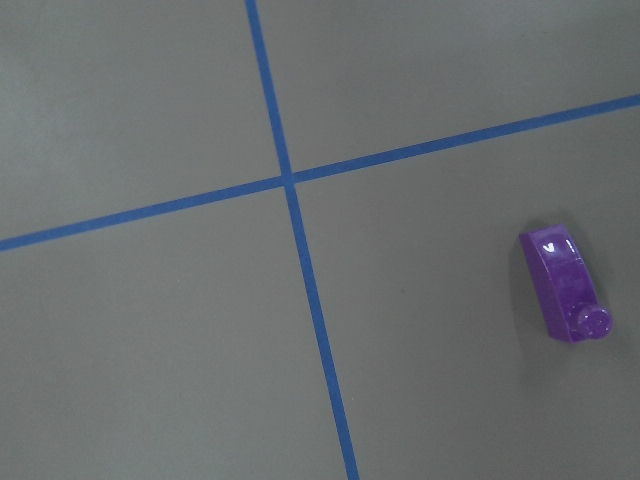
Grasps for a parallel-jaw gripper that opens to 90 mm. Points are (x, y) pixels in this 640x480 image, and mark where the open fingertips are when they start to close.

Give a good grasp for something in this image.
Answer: [[532, 290], [594, 272]]

